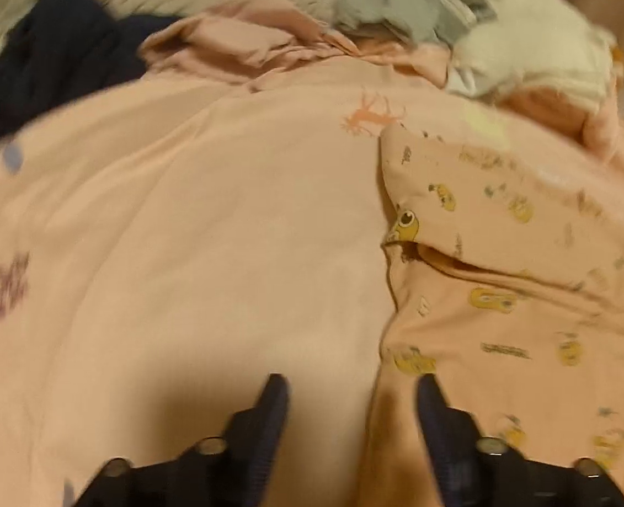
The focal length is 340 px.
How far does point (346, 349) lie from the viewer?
0.549ft

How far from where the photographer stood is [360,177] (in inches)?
10.14

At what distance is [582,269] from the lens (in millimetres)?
225

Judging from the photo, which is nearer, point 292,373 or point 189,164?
point 292,373

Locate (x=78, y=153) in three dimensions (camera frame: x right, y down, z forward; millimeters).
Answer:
(-206, -94, 238)

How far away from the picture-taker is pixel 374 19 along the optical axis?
39.0 cm

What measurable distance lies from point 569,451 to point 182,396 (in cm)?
21.7

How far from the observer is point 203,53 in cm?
32.9

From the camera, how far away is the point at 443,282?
199 mm

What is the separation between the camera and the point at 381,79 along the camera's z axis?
0.40 metres

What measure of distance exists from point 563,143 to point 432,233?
0.36 m

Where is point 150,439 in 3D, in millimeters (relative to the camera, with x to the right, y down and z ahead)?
(-76, 81, 125)

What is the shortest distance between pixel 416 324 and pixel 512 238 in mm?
117

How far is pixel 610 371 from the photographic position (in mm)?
165

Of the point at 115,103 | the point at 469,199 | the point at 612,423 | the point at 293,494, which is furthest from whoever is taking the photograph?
the point at 115,103

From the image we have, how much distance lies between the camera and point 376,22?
395 mm

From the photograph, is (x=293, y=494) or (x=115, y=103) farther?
(x=115, y=103)

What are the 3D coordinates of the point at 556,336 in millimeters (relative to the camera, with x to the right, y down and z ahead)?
(163, 52, 181)

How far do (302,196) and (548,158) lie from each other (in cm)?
33.7

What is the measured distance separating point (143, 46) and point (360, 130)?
0.967 ft

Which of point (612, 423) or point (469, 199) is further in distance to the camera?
point (469, 199)

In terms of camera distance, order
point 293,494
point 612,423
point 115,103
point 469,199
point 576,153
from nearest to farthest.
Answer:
point 293,494 < point 612,423 < point 469,199 < point 115,103 < point 576,153

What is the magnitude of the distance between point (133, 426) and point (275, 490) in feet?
0.24
